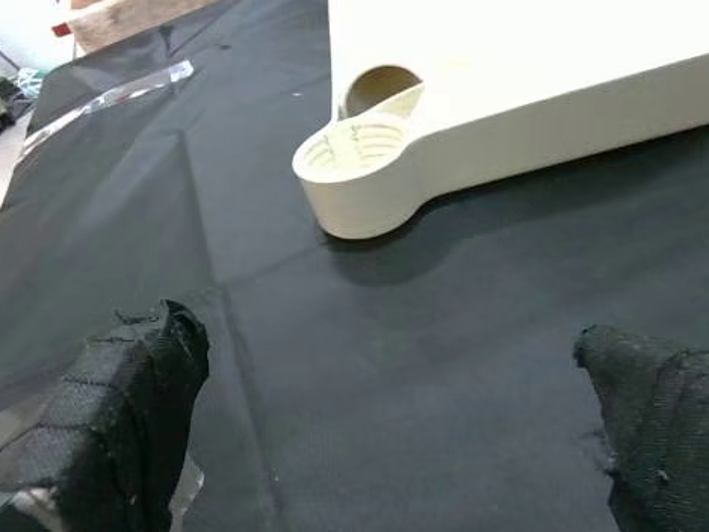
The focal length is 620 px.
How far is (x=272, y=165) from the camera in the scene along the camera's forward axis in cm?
36.0

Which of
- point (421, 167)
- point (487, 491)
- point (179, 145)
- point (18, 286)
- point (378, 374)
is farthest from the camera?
point (179, 145)

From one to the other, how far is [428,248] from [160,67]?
0.421 m

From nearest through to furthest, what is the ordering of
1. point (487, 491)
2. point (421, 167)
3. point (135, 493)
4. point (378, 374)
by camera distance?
1. point (135, 493)
2. point (487, 491)
3. point (378, 374)
4. point (421, 167)

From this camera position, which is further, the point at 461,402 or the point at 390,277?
the point at 390,277

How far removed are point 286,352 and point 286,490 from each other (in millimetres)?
59

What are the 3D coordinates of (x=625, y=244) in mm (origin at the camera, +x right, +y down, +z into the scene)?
(99, -8, 226)

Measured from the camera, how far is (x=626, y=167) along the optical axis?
260mm

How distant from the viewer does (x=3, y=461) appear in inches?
2.54

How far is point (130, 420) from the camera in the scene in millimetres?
75

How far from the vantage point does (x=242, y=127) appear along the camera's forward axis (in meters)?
0.414

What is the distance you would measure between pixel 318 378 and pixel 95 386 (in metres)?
0.153

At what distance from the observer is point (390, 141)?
281mm

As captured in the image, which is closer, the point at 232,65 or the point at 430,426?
the point at 430,426

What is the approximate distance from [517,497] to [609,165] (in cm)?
15.7

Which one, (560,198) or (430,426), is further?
(560,198)

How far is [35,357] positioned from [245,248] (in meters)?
0.108

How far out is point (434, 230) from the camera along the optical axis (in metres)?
0.268

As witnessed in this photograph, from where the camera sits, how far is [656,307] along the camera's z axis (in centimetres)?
20.0

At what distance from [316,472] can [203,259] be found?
0.474ft

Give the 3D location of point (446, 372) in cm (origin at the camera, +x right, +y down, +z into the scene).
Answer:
(3.1, 3.6, 20.8)

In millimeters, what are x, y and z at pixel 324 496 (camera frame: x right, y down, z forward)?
(-9, 70, 187)

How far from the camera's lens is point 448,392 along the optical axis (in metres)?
0.202
